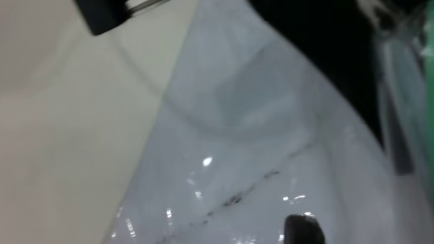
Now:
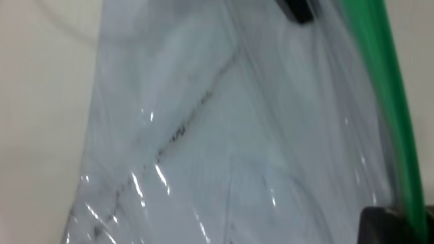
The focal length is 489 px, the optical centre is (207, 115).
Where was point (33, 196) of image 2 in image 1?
[88, 184]
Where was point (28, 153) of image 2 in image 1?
[86, 143]
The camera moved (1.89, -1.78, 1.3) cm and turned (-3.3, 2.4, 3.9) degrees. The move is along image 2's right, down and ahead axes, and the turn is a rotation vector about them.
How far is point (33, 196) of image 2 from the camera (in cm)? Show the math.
Match in image 1: (88, 184)
Lens distortion: small
With the camera's turn undone = (88, 184) rotated by (3.3, -2.4, -3.9) degrees = (71, 165)
Disparity in x = 71 − 33 = 38 px
Pixels from centre = 71 − 207 = -136 px
Depth = (focal length × move right − pixels from centre × move ahead) / disparity = (489 × 1.89 − (-136) × 1.3) / 38 = (924.21 − (-176.8)) / 38 = 1101.01 / 38 = 29.0 cm
